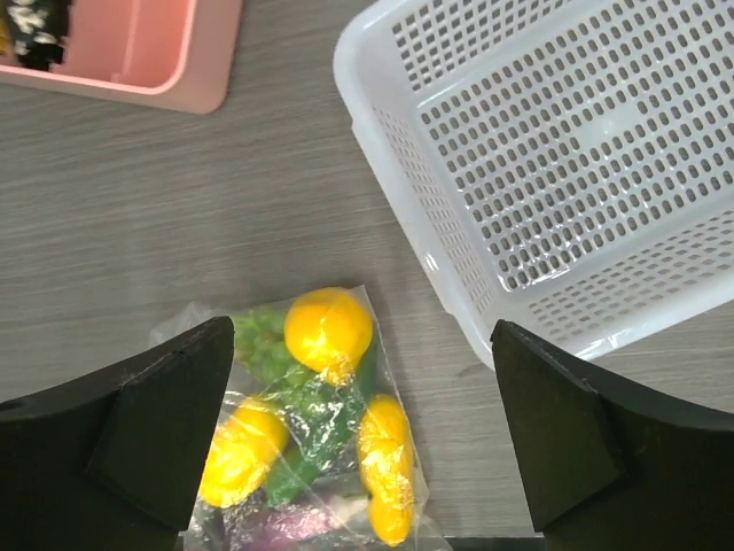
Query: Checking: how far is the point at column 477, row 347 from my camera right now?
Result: approx. 28.4 cm
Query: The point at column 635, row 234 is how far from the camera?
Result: approx. 35.8 cm
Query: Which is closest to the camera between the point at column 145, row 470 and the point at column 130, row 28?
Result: the point at column 145, row 470
